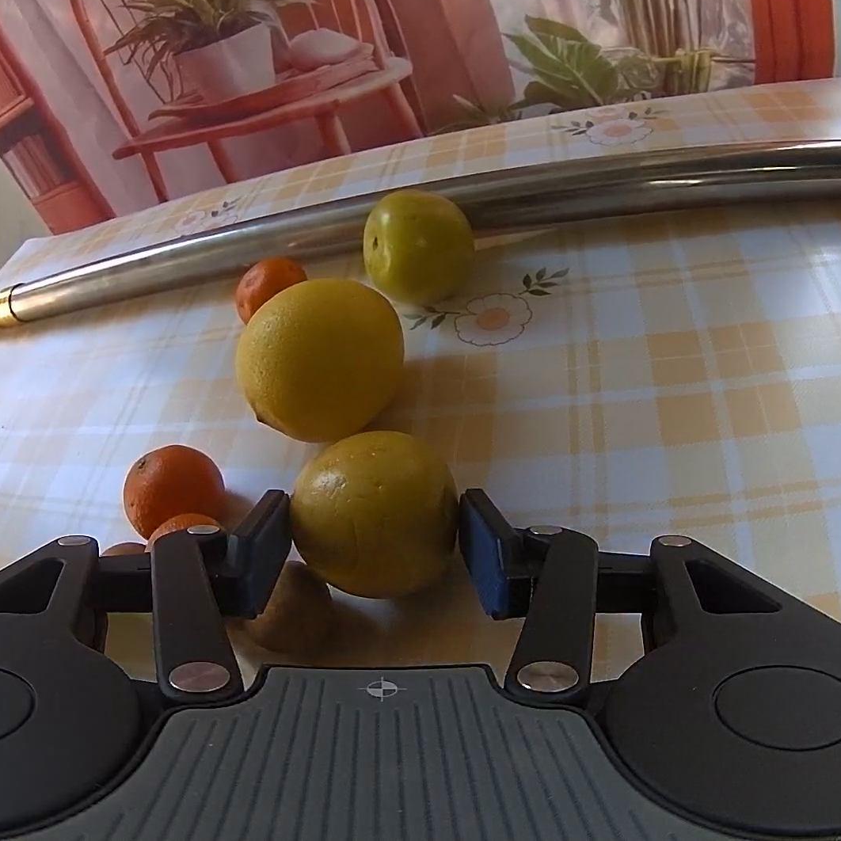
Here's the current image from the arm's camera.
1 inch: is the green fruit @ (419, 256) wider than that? Yes.
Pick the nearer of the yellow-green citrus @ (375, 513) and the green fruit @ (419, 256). The yellow-green citrus.
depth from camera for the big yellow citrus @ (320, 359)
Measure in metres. About 0.187 metres.
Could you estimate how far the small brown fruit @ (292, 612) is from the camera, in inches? About 6.0 inches.
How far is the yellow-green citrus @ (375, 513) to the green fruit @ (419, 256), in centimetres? About 12.7 centimetres.
